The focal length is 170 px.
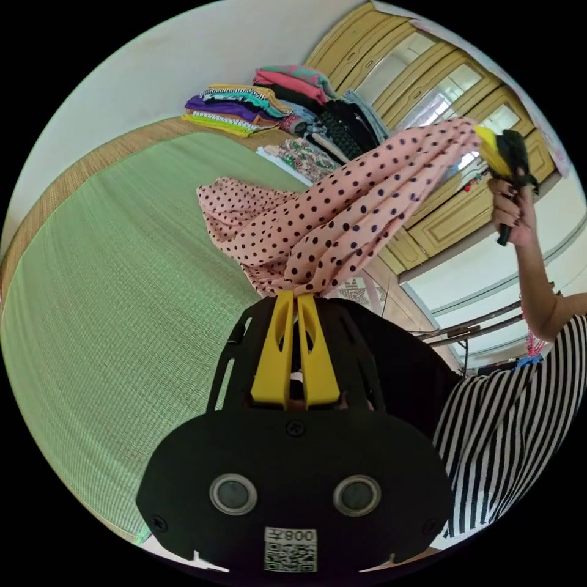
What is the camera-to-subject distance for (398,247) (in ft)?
4.415

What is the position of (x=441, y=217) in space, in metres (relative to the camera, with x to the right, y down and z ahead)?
(1.148, -0.649, 0.979)

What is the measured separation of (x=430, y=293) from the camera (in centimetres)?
148.0

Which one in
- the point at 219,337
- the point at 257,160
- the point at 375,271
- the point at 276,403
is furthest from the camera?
the point at 375,271

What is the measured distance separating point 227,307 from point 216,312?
18mm

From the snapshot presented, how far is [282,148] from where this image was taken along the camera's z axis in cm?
46.8

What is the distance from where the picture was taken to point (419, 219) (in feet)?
3.556

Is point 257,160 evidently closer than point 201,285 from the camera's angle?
No

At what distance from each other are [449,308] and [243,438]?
89.94 inches

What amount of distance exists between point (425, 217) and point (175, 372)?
1.656m

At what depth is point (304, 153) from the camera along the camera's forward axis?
53.5 cm

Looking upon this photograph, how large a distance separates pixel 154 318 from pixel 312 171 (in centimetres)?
61.5

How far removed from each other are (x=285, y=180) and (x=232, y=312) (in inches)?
17.03

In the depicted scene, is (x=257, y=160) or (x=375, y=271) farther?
(x=375, y=271)

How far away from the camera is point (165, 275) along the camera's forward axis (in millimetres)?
218

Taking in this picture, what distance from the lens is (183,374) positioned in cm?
18.8

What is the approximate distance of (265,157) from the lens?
1.513 feet

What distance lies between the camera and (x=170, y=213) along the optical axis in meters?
0.250

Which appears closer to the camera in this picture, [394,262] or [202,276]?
[202,276]

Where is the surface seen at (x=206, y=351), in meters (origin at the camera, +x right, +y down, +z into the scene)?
(-0.123, 0.071, 0.213)

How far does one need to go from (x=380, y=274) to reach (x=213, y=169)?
4.803 feet

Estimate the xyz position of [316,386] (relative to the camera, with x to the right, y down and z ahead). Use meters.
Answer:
(0.008, 0.036, 0.066)

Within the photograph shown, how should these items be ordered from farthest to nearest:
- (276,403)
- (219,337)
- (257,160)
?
(257,160)
(219,337)
(276,403)
